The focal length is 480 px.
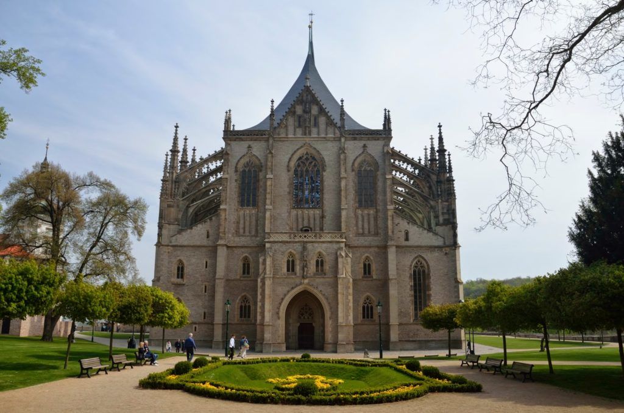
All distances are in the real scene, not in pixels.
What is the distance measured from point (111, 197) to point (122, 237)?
12.9 feet

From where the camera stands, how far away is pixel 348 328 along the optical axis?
40.4m

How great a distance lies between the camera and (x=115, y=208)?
4438 centimetres

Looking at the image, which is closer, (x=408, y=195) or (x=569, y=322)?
(x=569, y=322)

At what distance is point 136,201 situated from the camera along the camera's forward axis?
150ft

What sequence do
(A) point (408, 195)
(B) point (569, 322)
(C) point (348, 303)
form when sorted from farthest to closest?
(A) point (408, 195)
(C) point (348, 303)
(B) point (569, 322)

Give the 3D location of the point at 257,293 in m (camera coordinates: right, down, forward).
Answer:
(-4.99, 7.94, 43.66)

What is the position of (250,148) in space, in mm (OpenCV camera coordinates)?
(-6237, -5807, 48156)

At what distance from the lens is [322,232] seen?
1688 inches

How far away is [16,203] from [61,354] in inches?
651

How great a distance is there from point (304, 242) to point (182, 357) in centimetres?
1410

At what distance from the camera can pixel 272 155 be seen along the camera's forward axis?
155 feet

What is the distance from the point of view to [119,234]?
44562mm

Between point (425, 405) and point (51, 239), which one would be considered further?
point (51, 239)

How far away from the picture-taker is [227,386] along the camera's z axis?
18.0 metres

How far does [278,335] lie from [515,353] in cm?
1983

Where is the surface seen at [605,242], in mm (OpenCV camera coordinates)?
(14313, 1739, 23297)

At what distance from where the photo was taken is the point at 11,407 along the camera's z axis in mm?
14453

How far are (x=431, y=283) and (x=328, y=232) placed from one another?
11.3 metres

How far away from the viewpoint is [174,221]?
47094mm

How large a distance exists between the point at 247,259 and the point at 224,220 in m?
4.37

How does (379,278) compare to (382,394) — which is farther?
(379,278)

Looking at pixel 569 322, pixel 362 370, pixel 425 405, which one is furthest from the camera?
pixel 362 370
